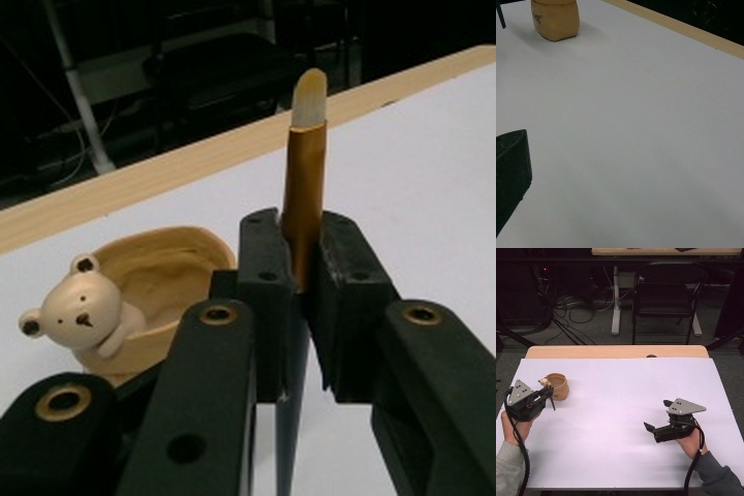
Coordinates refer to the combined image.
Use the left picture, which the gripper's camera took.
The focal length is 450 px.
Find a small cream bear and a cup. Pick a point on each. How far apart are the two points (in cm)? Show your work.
Small cream bear: pixel (79, 310), depth: about 15.2 cm
Cup: pixel (168, 269), depth: about 22.8 cm
Gap across the image: about 1.7 cm
Depth gap = 22.8 - 15.2 = 7.6 cm
Straight-line distance = sqrt(gap across the image^2 + depth gap^2) = sqrt(1.7^2 + 7.6^2) = 7.8 cm
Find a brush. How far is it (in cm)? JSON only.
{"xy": [302, 176], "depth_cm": 9.6}
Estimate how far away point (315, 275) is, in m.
0.10
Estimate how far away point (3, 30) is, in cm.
150.8
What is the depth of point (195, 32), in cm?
159.7
